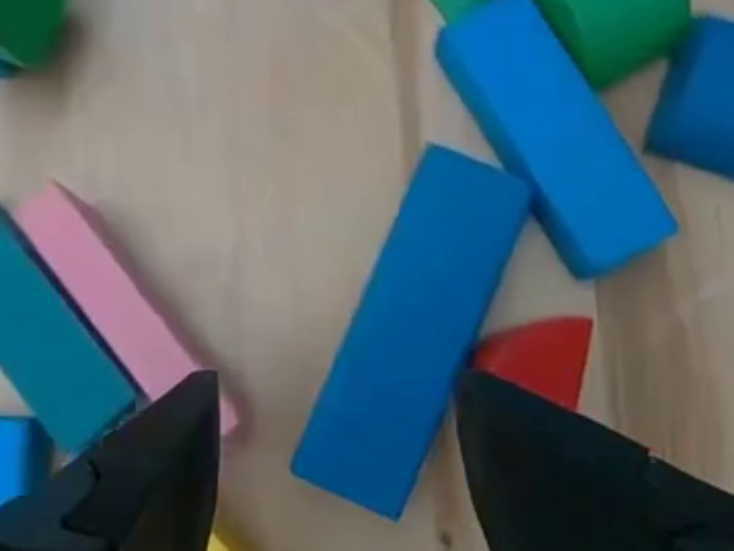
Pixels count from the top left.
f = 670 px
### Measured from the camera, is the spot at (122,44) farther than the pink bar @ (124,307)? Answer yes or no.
Yes

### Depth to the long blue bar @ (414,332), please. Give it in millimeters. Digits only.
165

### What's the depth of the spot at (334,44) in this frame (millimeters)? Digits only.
190

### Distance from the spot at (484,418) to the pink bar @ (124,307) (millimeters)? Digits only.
93

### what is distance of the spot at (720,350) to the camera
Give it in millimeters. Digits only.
187

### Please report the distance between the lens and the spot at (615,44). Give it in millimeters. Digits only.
180

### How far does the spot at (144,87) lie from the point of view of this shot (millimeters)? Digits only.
184

